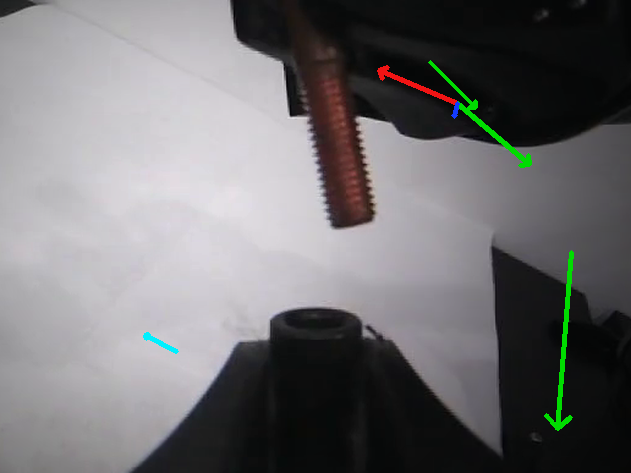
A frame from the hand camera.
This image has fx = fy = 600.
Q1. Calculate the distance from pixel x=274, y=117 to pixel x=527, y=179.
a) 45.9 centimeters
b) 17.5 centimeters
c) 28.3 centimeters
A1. c

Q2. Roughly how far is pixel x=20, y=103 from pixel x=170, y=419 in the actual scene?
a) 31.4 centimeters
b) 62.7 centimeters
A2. a

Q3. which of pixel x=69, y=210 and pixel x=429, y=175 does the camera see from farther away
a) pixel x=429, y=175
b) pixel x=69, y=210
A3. a

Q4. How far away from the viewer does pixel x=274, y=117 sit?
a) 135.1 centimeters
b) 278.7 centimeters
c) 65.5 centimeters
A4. c

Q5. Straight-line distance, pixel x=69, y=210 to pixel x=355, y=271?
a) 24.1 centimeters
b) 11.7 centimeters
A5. a

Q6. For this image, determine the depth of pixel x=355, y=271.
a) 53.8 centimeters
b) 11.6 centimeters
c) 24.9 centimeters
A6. a

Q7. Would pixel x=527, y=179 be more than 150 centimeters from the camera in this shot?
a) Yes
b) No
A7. b

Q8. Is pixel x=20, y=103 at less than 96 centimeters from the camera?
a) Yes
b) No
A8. a

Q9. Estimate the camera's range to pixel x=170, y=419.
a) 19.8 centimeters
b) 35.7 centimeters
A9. b

